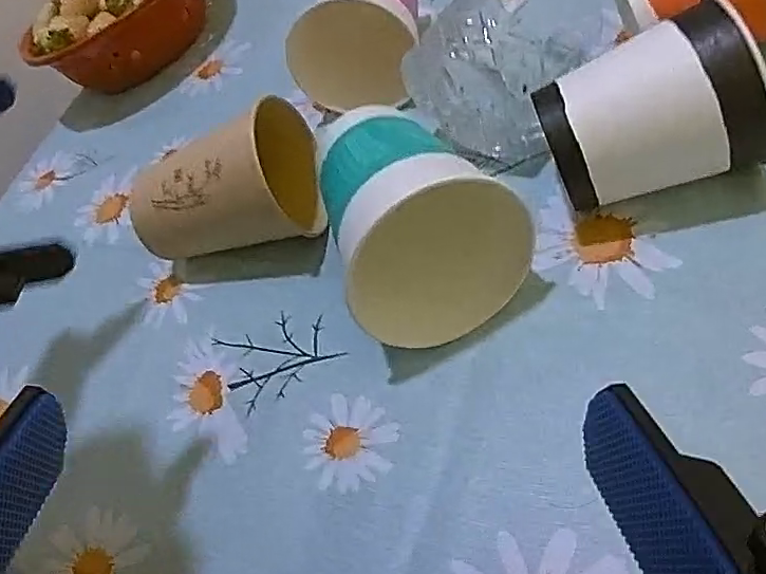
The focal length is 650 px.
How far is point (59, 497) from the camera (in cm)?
28.0
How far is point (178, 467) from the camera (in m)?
0.267
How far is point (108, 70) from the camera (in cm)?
49.2
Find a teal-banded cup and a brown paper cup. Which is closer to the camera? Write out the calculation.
Teal-banded cup: at (435, 241), depth ≈ 22.3 cm
Brown paper cup: at (242, 184), depth ≈ 28.7 cm
Compare the depths: 22.3 < 28.7
Answer: teal-banded cup
